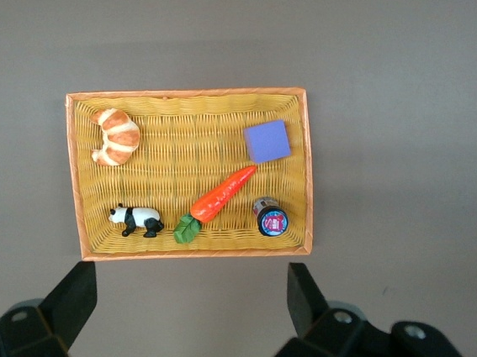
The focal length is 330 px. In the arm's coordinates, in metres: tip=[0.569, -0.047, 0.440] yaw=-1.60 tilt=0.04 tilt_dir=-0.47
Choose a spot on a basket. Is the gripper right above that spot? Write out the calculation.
Basket: at (191, 147)
Going straight down, the gripper lands at: (203, 179)
Error right in the picture ≈ -0.021 m
Error up in the picture ≈ 0.060 m
Picture right, in the arm's axes = (cos(yaw), sin(yaw)) = (cos(-1.60), sin(-1.60)) = (-0.029, -1.000)
Picture up, in the arm's axes = (-sin(yaw), cos(yaw)) = (1.000, -0.029)
Move = error right * picture right + error up * picture up = -0.021 * (-0.029, -1.000) + 0.060 * (1.000, -0.029) = (0.061, 0.019) m
Target = tip + move = (0.569, -0.047) + (0.061, 0.019) = (0.630, -0.028) m
Distance to move = sqrt(0.061^2 + 0.019^2) = 0.064 m
Lined up (within 0.02 m)? 0.064 >= 0.02, so no
